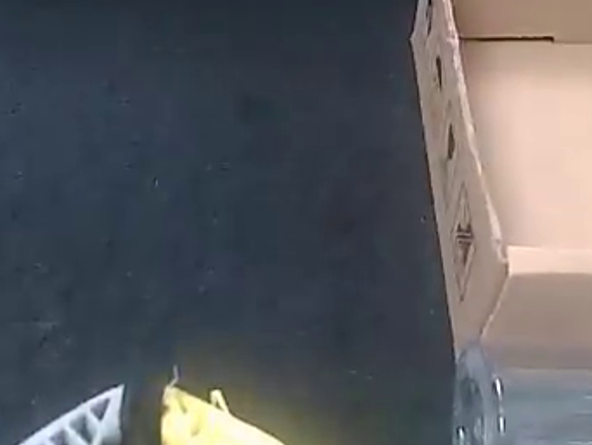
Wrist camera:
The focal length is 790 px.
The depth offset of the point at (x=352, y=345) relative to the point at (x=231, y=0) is -4.4in.
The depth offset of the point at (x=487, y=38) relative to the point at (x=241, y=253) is 2.8in.
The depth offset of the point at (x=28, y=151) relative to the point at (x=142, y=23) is -2.0in.
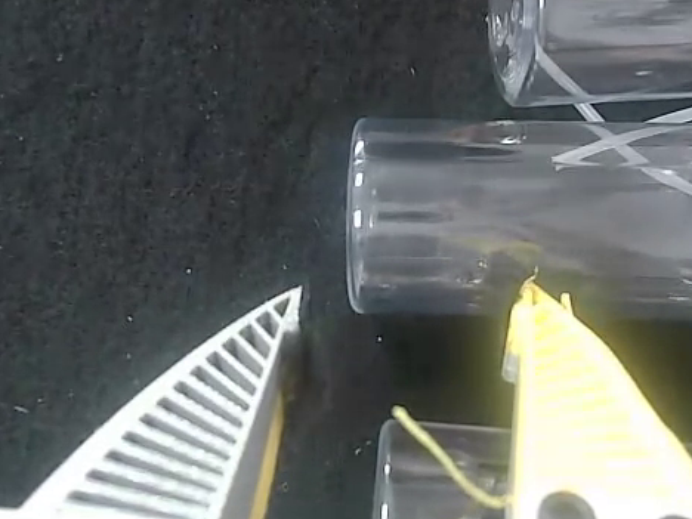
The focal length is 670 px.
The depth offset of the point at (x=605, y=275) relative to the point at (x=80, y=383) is -1.8in.
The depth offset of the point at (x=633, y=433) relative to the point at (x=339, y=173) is -3.4in.
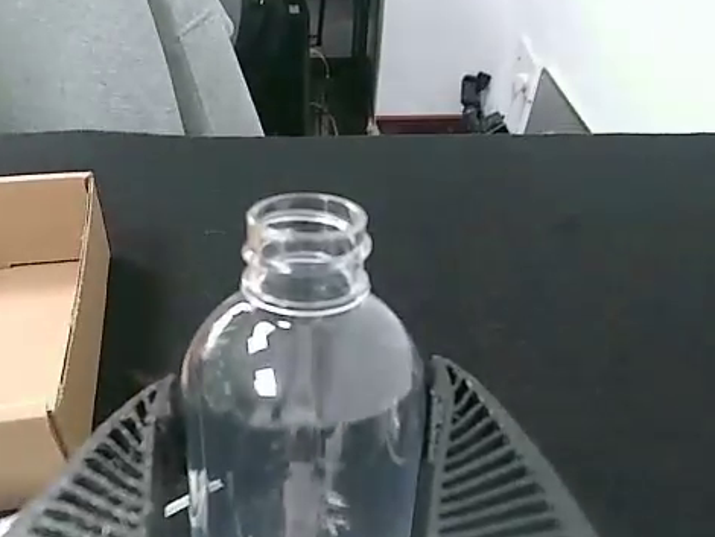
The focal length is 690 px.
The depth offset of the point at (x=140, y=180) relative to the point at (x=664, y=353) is 3.7in.
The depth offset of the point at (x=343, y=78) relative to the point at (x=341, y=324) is 58.7in.
